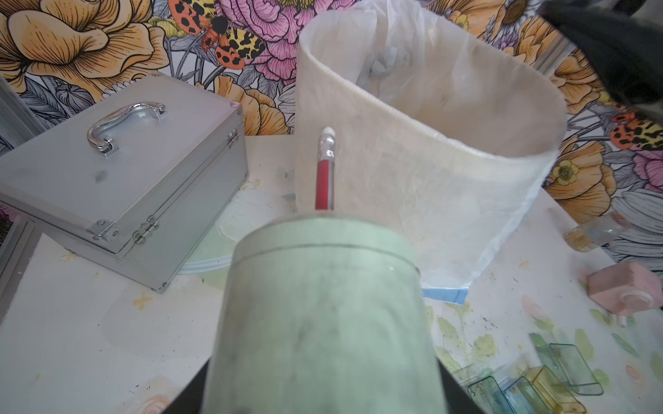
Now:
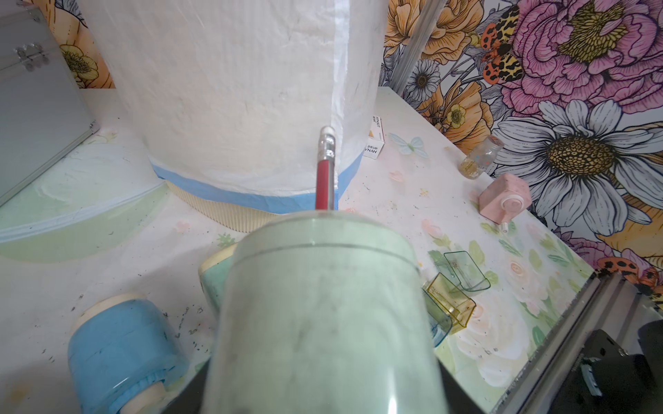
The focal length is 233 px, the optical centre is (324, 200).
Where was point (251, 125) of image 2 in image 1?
[420, 248]
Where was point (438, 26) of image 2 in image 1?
[557, 74]
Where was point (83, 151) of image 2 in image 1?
[240, 196]
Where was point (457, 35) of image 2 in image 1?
[580, 87]
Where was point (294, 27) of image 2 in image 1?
[492, 210]
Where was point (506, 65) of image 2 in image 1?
[644, 132]
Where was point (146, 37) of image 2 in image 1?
[363, 188]
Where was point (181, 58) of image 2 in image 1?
[387, 206]
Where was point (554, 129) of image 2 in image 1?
out of view
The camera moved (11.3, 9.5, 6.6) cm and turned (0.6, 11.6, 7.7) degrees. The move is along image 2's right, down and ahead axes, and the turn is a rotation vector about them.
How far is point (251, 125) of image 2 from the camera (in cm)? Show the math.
Match in image 1: (420, 248)
Lens distortion: small
Corrected for the turn = (420, 248) rotated by (-0.6, -11.6, -7.7) degrees = (374, 238)
Shift in x = 374 - 251 = 123 px
Pixels from centre = 374 - 324 = 50 px
Depth = (focal length * move right - pixels from centre * move ahead) / shift = (233 * 11.3 - 50 * 6.6) / 123 = (2632.9 - 330) / 123 = 2302.9 / 123 = 18.7 cm
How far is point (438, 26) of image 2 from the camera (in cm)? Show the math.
Match in image 1: (557, 74)
Lens distortion: small, but non-square pixels can throw off triangulation
Estimated depth: about 70.0 cm
